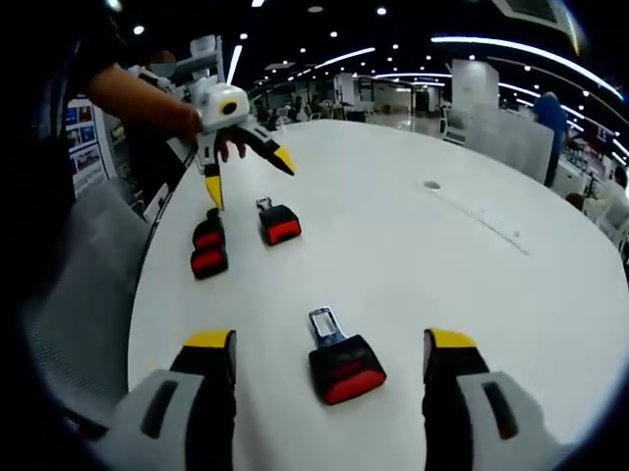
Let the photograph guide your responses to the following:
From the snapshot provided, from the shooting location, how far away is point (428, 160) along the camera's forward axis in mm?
552

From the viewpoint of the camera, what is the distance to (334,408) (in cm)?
12.0

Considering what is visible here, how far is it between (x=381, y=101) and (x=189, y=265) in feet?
21.63

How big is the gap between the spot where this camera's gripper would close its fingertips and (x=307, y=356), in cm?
5.4

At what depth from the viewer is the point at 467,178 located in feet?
1.46

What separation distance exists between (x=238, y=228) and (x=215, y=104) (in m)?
0.20

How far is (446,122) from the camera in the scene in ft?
7.00

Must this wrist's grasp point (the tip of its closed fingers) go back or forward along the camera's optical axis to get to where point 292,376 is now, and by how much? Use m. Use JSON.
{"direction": "forward", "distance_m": 0.020}

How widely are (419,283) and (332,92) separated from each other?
665.7cm

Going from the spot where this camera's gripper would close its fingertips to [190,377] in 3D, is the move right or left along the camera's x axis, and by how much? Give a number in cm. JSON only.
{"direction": "left", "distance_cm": 4.7}

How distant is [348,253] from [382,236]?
59 mm

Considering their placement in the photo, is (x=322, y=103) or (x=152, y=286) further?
(x=322, y=103)

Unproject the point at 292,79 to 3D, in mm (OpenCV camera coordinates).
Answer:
(-900, -4966, 4943)

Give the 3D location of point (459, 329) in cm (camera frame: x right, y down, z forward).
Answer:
(13.4, 8.6, 15.6)

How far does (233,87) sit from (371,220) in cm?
29.1

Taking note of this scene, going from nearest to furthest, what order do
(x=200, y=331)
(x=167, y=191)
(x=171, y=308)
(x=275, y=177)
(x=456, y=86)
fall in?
1. (x=200, y=331)
2. (x=171, y=308)
3. (x=275, y=177)
4. (x=167, y=191)
5. (x=456, y=86)

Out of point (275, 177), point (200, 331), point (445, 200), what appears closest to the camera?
point (200, 331)

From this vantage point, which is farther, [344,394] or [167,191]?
[167,191]

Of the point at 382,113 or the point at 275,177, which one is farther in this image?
the point at 382,113

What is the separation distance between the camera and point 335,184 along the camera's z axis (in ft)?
1.40

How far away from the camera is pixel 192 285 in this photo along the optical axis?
0.23 m

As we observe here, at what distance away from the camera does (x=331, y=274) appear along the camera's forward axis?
23.3 centimetres

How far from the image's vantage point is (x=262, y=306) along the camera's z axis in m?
0.20

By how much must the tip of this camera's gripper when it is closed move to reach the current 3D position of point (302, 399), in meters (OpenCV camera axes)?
(-0.019, 0.064, 0.003)

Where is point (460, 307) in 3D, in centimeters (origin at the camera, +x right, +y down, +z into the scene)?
(14.5, 7.0, 17.4)

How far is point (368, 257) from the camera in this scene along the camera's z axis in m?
0.25

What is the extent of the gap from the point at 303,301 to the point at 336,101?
628.3 centimetres
